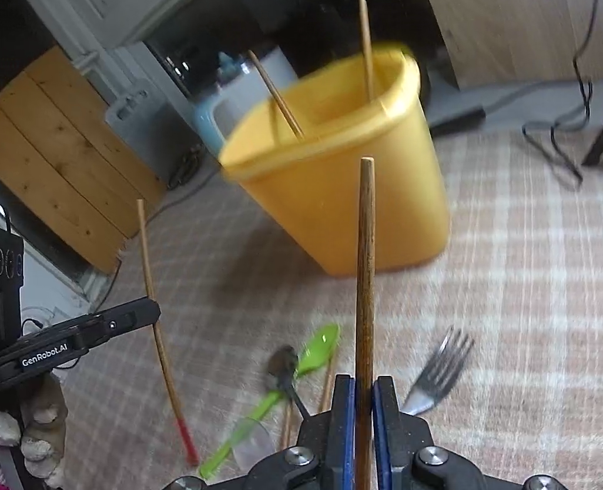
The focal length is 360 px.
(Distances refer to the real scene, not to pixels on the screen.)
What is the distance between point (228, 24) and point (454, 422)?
737 millimetres

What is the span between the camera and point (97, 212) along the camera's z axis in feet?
2.115

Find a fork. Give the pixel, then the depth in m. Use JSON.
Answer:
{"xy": [442, 357], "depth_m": 0.218}

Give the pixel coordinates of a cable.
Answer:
(549, 132)

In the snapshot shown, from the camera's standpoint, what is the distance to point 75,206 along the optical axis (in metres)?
0.608

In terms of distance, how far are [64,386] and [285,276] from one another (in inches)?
19.10

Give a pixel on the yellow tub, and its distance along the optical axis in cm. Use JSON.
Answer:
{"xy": [348, 181], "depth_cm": 22.0}

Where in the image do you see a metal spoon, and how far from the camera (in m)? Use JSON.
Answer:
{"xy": [284, 366], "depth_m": 0.281}

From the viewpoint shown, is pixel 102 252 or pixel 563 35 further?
pixel 102 252

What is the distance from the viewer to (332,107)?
29.1 cm

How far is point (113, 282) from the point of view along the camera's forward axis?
2.033 ft

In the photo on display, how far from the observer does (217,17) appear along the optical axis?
60.5cm

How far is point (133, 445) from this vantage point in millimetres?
325

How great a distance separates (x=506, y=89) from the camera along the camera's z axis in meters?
0.386

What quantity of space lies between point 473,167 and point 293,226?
0.190 meters

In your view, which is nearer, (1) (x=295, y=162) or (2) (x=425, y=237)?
(1) (x=295, y=162)

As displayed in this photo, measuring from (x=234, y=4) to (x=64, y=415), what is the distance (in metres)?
0.683

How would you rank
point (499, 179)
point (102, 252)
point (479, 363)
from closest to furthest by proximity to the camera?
point (479, 363) → point (499, 179) → point (102, 252)

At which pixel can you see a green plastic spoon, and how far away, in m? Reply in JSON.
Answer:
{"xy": [316, 352], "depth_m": 0.272}

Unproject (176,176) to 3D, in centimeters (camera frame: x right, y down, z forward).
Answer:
(-28.2, -15.7, 77.2)

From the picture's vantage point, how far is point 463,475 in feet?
0.198

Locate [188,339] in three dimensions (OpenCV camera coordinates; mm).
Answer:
(-128, 101, 382)
